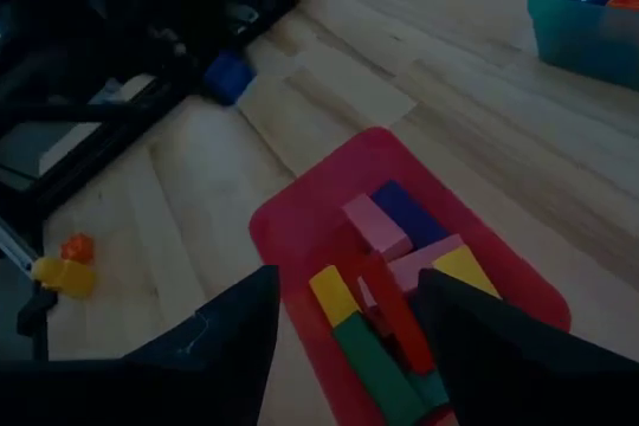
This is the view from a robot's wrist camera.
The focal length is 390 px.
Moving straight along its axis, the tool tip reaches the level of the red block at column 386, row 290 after 10.5 cm.
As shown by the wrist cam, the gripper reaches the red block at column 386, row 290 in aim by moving down.
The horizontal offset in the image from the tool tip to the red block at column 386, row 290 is 3.1 cm to the right.
